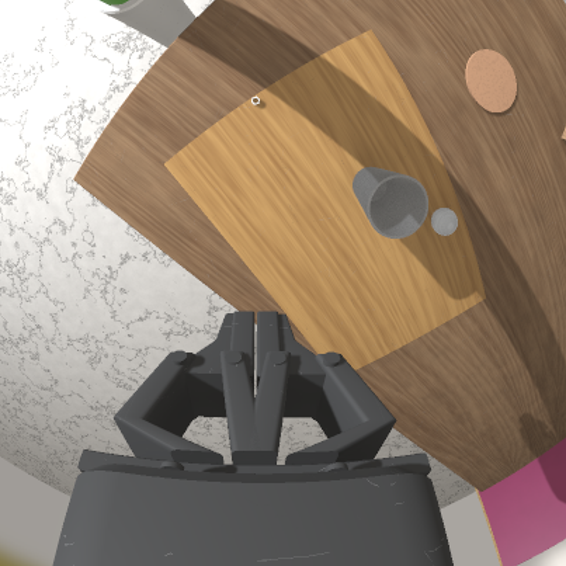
how much distance between gripper fingers and the ball
Answer: 39.3 cm.
State the lateral offset of the cup with respect to the gripper tips.
Answer: 17.1 cm right.
Is the point at (308, 125) positioned to the left or right of the gripper in this frame?
Answer: Right.
